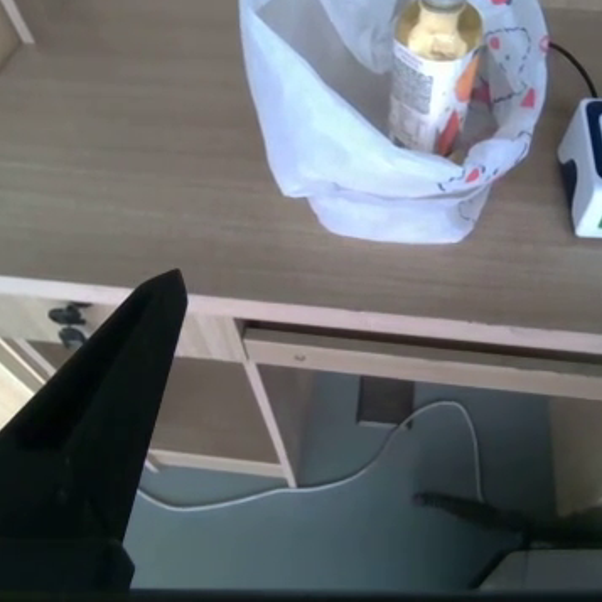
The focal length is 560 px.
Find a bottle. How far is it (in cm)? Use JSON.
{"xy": [439, 26], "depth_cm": 41.7}
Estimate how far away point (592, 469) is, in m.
0.89
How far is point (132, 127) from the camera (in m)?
0.57
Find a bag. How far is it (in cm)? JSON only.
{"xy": [390, 194], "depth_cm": 42.1}
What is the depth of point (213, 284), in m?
0.47
